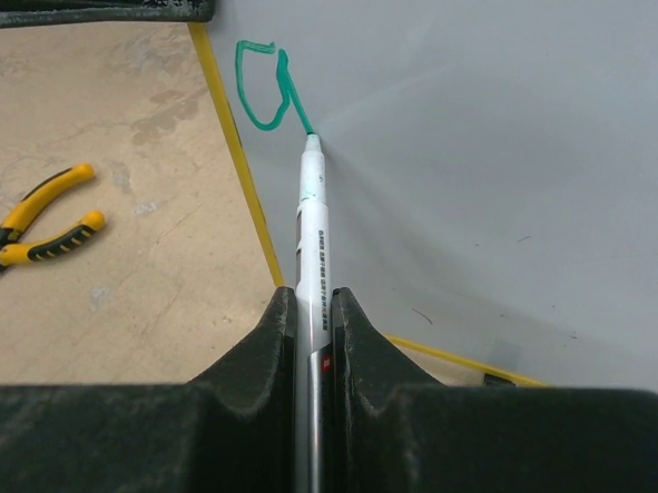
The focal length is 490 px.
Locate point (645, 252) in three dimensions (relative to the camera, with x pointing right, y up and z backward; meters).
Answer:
(0.097, -0.002, -0.148)

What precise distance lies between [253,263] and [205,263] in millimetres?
34

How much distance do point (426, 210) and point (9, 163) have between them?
37.6 cm

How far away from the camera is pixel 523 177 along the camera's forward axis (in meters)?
0.144

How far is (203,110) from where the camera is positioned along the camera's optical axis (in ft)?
1.197

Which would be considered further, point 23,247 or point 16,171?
point 16,171

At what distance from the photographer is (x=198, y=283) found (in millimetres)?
312

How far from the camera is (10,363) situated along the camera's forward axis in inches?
12.65

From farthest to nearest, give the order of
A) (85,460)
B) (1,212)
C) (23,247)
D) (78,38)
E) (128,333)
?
(78,38), (1,212), (23,247), (128,333), (85,460)

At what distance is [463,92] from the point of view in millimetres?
131

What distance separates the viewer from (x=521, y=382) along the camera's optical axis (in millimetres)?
233

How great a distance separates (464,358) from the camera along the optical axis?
23.6 cm

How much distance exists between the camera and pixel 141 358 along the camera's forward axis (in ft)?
0.988

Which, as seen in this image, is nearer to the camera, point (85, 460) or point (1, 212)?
point (85, 460)

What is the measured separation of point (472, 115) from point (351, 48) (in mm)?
39

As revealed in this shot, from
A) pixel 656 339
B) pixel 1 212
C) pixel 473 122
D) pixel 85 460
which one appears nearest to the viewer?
pixel 85 460

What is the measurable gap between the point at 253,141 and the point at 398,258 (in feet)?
0.240

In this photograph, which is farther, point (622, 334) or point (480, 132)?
point (622, 334)

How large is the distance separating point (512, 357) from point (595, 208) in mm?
98

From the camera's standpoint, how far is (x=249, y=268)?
308 millimetres

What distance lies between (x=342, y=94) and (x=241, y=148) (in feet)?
0.172

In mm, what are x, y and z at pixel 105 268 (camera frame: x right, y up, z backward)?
(-156, -15, -332)

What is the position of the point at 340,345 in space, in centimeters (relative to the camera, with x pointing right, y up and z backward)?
(0.2, -2.1, -10.4)
